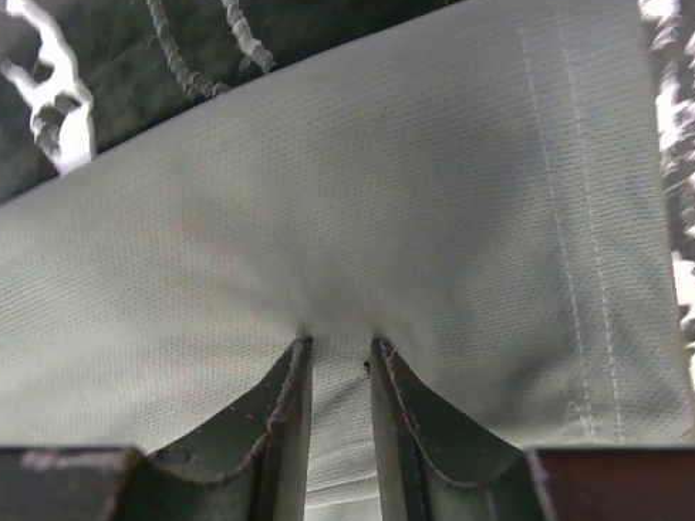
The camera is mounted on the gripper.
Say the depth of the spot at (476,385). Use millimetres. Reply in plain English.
Its depth is about 144 mm.

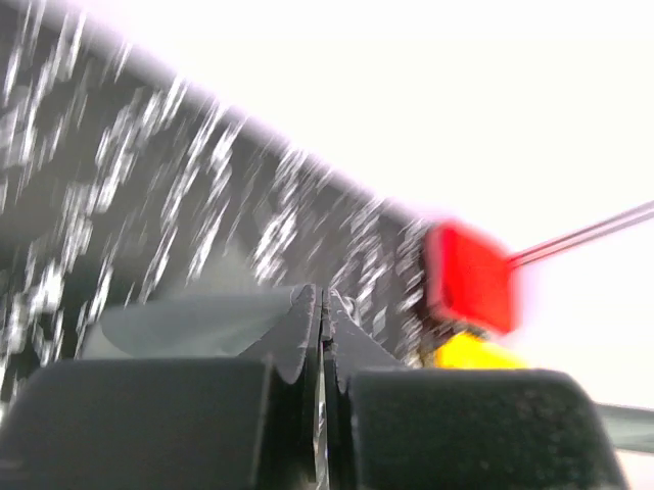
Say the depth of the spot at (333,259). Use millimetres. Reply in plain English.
Its depth is about 783 mm.

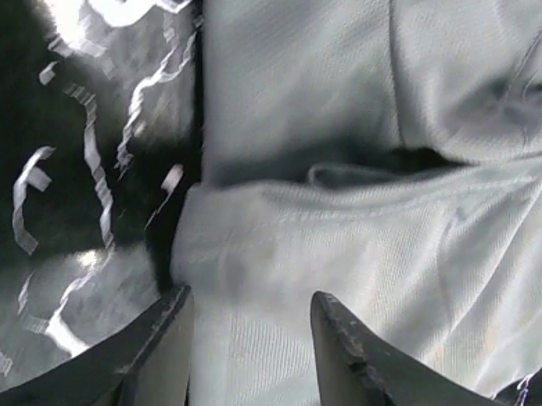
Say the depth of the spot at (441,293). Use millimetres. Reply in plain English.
Its depth is about 224 mm.

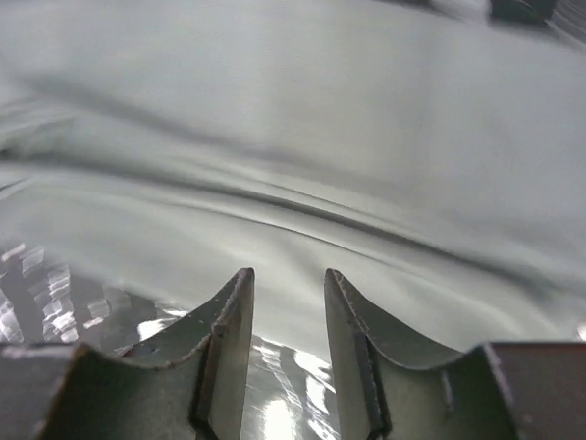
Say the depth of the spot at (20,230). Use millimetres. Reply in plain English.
Its depth is about 308 mm.

